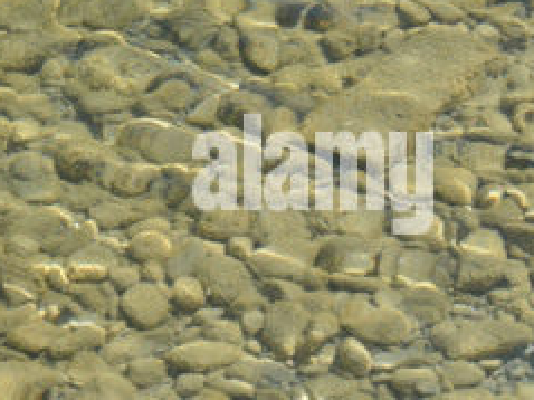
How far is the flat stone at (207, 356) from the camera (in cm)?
278.3
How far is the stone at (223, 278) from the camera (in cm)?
296.1
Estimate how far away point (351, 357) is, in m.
2.784
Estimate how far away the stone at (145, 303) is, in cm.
289.5
